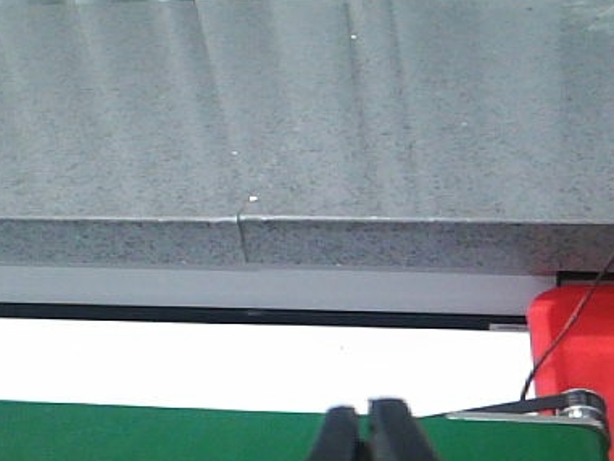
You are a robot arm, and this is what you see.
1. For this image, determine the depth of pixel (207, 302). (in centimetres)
61.4 cm
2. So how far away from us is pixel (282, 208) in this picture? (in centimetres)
55.7 cm
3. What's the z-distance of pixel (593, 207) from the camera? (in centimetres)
51.0 cm
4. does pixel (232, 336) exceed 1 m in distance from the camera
no
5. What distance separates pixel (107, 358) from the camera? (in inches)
23.2 in
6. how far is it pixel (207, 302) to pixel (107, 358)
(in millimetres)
83 mm
